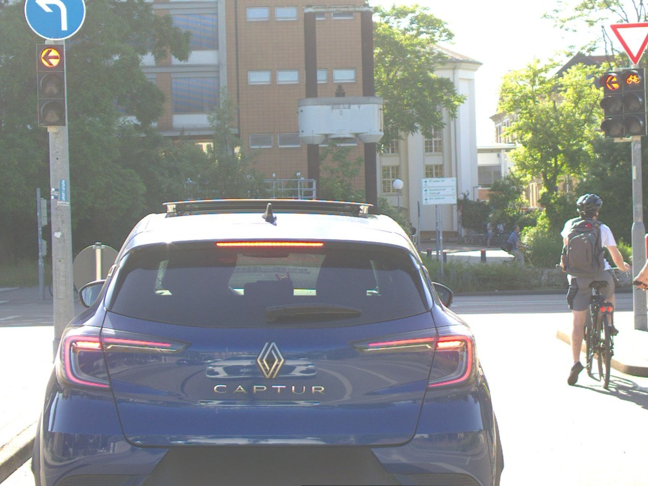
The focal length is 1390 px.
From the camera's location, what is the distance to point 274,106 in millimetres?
79447

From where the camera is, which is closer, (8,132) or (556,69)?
(8,132)

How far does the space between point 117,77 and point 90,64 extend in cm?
115

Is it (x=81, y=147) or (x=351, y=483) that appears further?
(x=81, y=147)

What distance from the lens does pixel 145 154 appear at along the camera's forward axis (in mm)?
63825

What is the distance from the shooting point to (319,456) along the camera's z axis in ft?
15.9

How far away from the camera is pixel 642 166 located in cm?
3852

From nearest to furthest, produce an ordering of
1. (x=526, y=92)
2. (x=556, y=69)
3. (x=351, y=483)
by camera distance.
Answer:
(x=351, y=483)
(x=556, y=69)
(x=526, y=92)

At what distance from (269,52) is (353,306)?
75.4 meters

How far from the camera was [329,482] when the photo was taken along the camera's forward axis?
4.90 meters

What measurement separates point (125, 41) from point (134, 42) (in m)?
3.59

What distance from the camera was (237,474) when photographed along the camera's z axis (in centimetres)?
486

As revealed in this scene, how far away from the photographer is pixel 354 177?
67.0m

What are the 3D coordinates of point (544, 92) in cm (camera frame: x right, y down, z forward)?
(1243, -846, 7833)

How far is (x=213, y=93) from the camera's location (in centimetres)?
7954

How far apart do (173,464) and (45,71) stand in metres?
48.4

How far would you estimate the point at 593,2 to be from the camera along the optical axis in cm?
6987

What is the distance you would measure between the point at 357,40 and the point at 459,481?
7564 cm

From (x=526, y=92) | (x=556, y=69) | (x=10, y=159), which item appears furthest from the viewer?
(x=526, y=92)

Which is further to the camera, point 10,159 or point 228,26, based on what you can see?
point 228,26

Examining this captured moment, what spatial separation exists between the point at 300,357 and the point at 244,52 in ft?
248

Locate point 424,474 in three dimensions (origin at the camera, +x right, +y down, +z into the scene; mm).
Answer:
(352, 806, 4859)

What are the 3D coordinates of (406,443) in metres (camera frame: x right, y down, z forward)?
(0.29, 0.70, 4.92)
